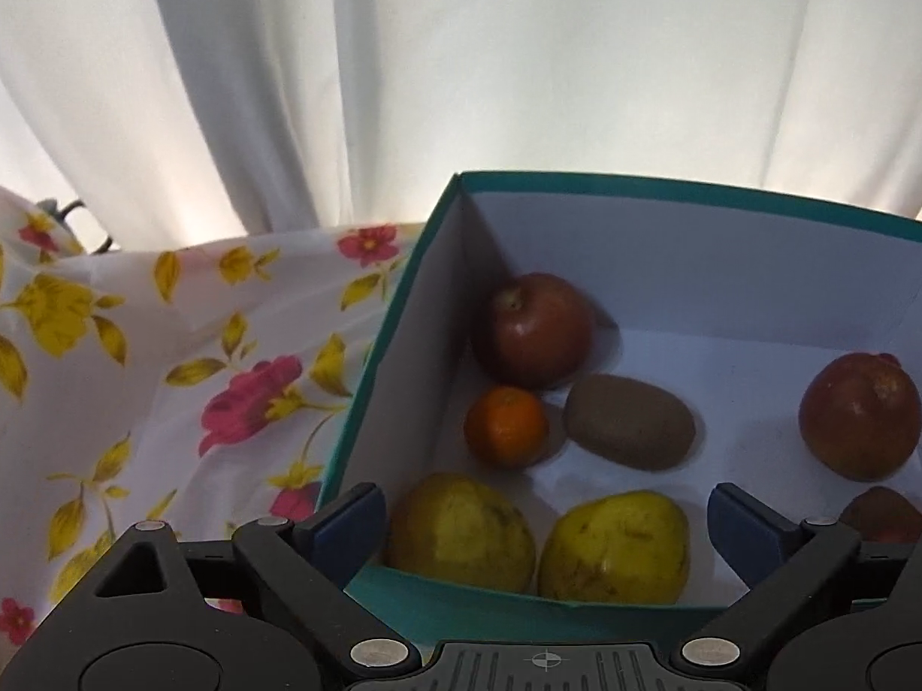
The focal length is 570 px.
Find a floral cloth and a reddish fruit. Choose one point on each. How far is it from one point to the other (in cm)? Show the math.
Floral cloth: pixel (110, 391), depth ≈ 29.3 cm
Reddish fruit: pixel (532, 334), depth ≈ 28.7 cm
Gap across the image ≈ 28.5 cm
Depth gap = 29.3 - 28.7 = 0.6 cm
Straight-line distance = sqrt(gap across the image^2 + depth gap^2) = sqrt(28.5^2 + 0.6^2) = 28.5 cm
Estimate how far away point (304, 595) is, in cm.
7.2
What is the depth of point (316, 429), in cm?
30.2
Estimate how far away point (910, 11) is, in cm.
28.2
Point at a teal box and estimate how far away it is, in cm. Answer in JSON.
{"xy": [723, 297], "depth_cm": 32.1}
